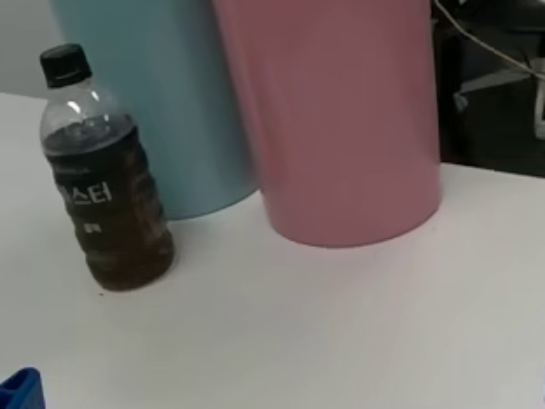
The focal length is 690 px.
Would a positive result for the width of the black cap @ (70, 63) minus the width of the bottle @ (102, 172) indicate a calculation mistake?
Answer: yes
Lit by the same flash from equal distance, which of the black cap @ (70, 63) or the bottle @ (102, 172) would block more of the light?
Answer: the bottle
